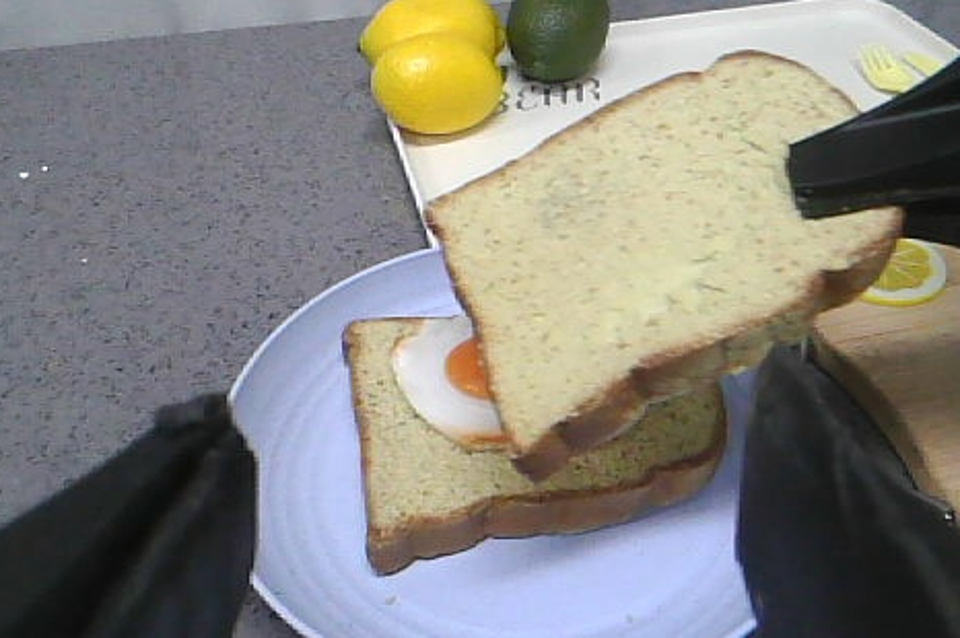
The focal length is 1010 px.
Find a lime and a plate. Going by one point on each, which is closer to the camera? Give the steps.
Lime: at (561, 5), depth: about 62.5 cm
Plate: at (592, 616), depth: about 33.8 cm
Comparison: 33.8 < 62.5
Closer: plate
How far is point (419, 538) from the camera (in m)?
0.346
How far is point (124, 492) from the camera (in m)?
0.085
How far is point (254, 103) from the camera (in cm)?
64.9
